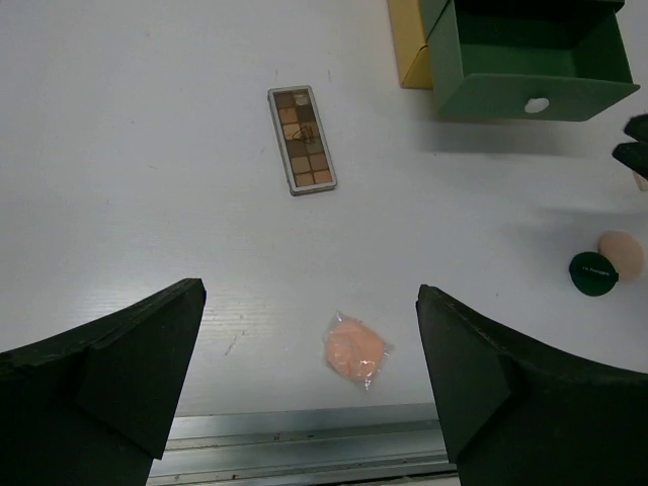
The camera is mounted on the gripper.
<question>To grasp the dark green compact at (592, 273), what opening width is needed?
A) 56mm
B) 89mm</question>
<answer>A</answer>
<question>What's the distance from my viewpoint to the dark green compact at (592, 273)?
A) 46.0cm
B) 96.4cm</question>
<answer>A</answer>
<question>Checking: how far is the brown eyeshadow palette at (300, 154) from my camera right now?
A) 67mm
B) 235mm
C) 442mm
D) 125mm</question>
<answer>C</answer>
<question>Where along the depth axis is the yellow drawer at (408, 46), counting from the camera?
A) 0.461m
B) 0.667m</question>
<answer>A</answer>
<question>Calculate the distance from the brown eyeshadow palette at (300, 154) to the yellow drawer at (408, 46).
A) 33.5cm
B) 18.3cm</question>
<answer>B</answer>
